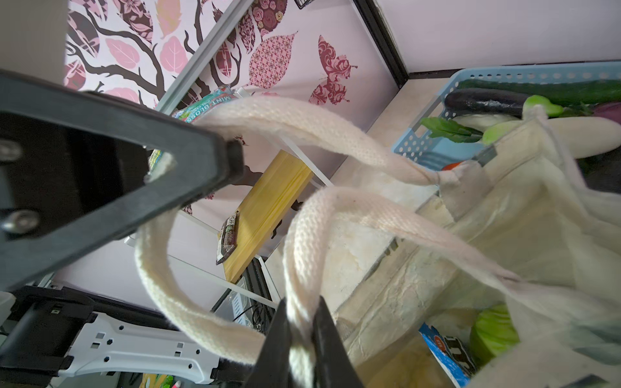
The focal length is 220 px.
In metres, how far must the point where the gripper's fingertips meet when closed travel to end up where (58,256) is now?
0.087

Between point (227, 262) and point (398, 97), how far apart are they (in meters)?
0.626

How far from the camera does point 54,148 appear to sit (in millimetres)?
80

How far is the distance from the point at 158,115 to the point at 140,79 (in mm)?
528

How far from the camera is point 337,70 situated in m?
0.633

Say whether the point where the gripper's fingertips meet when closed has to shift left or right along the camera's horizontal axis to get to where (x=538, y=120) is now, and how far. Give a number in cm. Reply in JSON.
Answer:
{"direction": "right", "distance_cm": 15.1}

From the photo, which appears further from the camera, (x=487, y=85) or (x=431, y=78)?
(x=431, y=78)

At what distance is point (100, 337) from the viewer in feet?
0.960

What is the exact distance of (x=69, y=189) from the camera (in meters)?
0.084

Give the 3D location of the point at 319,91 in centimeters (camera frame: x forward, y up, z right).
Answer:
(63.3, 25.2, 4.9)

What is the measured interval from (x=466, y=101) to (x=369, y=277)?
1.266ft

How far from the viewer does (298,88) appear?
60.6cm

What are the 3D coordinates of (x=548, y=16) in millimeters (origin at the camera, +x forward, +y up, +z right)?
(374, 270, 425)

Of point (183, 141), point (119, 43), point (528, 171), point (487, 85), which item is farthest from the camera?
point (119, 43)

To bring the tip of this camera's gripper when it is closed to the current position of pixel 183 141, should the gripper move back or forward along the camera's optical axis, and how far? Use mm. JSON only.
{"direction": "back", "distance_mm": 22}

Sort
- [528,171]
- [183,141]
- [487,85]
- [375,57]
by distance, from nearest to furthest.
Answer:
[183,141] < [528,171] < [487,85] < [375,57]

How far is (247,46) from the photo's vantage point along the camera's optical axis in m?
0.526

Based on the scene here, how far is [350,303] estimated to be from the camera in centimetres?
17.1

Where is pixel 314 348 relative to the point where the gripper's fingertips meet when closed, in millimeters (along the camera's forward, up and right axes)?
(-22, -1, 5)

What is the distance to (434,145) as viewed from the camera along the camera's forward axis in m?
0.465

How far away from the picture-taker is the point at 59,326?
0.274m

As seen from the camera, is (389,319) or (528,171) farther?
(389,319)

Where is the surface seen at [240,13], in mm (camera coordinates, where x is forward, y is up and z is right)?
(476, 350, -134)

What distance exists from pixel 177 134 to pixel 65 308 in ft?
1.258

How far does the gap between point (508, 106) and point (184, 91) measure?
1.979 feet

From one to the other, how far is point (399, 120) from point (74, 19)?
72.3 cm
